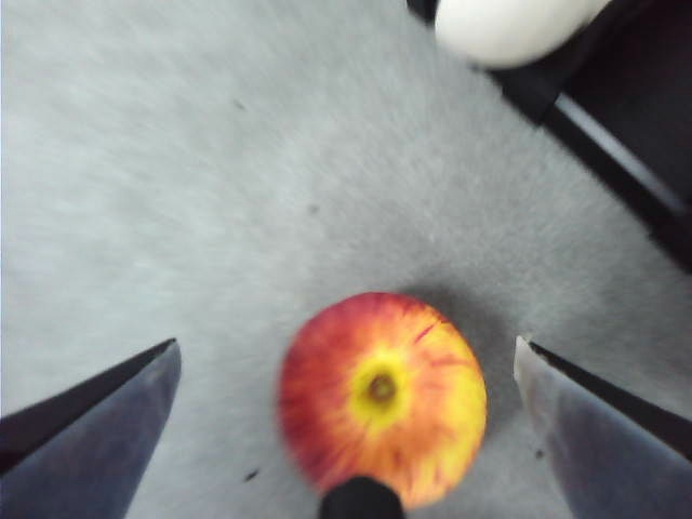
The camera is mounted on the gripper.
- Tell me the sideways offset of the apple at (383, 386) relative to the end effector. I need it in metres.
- My estimate is 0.01 metres right.
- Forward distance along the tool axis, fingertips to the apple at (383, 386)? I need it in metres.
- About 0.01 metres, forward only.
